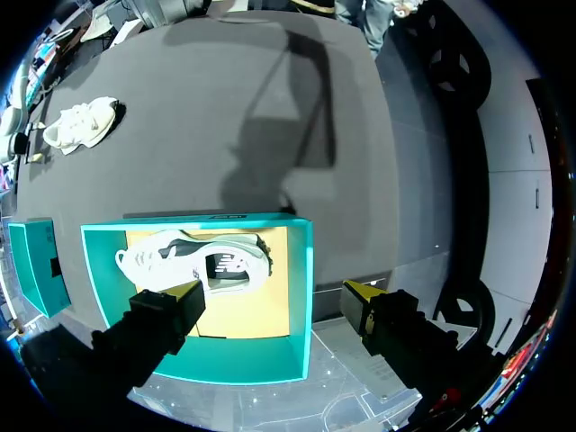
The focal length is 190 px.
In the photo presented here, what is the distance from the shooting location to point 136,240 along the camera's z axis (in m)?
0.317

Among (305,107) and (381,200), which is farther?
(381,200)

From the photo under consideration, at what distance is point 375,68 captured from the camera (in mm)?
380

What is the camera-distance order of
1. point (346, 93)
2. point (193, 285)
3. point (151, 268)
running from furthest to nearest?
point (346, 93)
point (151, 268)
point (193, 285)

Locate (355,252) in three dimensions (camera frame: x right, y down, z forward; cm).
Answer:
(16.5, 8.3, 39.9)

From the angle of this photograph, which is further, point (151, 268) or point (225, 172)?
point (225, 172)

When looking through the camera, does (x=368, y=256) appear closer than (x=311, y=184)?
No

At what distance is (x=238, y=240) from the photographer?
0.324 metres

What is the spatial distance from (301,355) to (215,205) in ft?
1.043

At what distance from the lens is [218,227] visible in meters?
0.216

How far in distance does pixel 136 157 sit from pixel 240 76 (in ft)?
0.953

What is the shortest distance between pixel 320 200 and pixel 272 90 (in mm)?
260

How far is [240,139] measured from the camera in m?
0.346

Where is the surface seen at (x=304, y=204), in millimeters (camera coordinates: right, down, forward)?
(45, -21, 373)

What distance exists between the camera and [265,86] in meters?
0.344

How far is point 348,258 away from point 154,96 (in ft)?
1.931

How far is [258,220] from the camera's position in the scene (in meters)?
0.231

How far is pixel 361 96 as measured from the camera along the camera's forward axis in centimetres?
37.8

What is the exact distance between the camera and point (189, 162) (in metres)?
0.334

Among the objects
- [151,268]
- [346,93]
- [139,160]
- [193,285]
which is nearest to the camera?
[193,285]

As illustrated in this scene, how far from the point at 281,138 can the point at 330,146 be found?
0.106 m

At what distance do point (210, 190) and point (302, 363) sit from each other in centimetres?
35.9

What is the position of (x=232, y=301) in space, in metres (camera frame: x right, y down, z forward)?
(-0.102, 0.177, 0.358)
